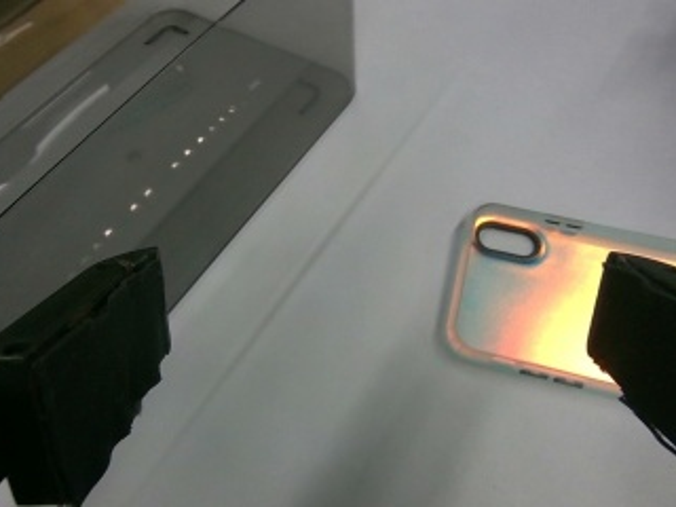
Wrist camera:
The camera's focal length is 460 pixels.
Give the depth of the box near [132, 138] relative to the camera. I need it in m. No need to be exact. 0.27
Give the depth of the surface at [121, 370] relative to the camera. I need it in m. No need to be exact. 0.07
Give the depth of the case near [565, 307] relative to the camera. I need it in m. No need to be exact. 0.20
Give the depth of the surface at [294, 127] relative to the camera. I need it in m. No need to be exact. 0.26
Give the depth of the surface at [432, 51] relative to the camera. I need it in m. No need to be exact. 0.28
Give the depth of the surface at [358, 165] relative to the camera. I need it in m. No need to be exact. 0.24
